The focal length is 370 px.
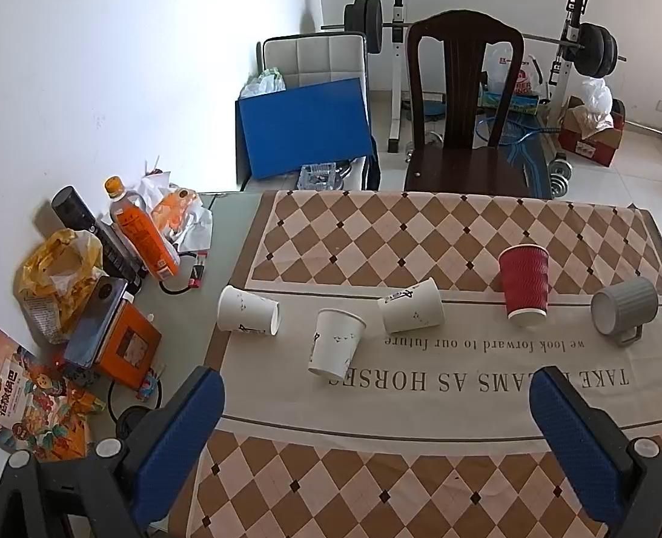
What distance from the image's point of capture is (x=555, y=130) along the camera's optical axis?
1.777 m

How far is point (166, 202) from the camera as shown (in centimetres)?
76.2

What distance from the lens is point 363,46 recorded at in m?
1.191

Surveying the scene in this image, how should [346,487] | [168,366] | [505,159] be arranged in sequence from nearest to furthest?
[346,487] < [168,366] < [505,159]

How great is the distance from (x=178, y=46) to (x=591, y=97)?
209.7cm

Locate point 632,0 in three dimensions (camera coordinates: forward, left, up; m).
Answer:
(1.275, -1.835, 1.713)

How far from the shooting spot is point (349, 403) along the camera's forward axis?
0.519m

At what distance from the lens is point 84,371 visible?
0.564m

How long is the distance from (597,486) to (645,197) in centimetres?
243.3

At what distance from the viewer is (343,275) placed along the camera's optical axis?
658 millimetres

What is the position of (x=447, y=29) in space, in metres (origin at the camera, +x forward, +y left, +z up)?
(1.051, -0.380, 0.830)

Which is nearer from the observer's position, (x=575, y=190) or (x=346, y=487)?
(x=346, y=487)

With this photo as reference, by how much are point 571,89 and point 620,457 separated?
98.80 inches

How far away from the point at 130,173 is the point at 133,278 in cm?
23.3

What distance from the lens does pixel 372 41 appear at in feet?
5.514

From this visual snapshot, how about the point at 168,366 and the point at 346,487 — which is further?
the point at 168,366

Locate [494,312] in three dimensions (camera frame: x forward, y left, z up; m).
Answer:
(0.571, -0.269, -0.074)

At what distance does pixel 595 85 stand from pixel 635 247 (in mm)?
1627

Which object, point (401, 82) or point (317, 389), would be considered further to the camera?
point (401, 82)

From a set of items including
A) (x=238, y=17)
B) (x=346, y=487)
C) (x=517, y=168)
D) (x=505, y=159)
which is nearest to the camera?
(x=346, y=487)

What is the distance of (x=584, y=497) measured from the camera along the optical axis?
6.7cm

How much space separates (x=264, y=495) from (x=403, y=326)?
325 mm

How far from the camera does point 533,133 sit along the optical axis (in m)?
1.749
